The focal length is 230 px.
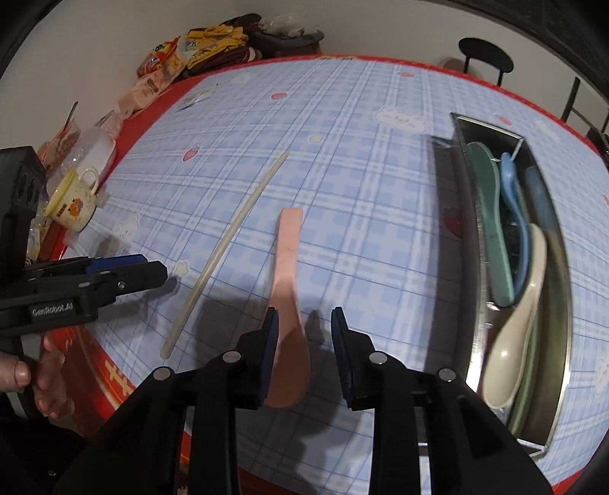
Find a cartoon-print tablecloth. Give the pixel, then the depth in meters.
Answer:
(342, 160), 0.211 meters

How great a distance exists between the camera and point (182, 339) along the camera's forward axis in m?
0.16

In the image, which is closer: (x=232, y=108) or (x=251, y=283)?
(x=251, y=283)

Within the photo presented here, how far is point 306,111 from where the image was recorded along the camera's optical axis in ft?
0.86

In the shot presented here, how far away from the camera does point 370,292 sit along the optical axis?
6.01 inches

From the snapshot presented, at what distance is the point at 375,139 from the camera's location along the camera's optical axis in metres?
0.22

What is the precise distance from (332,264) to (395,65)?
0.42 m

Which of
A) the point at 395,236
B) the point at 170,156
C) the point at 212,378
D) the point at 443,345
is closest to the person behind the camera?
the point at 212,378

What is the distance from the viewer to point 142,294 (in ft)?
0.62

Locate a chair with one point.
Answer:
[485,57]

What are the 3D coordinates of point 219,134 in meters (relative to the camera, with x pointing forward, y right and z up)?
(0.280, -0.116, 0.165)

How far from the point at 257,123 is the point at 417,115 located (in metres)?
0.21

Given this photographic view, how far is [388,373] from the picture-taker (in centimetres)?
6.6

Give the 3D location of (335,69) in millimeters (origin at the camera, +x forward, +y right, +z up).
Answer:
(324, 58, 331)

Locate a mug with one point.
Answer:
(72, 201)

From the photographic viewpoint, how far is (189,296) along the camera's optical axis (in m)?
0.18

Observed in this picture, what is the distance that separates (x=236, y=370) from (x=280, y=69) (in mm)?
507

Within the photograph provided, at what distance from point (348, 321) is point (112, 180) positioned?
0.47 metres

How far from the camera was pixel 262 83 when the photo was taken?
342 millimetres

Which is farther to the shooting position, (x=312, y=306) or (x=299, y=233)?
(x=299, y=233)
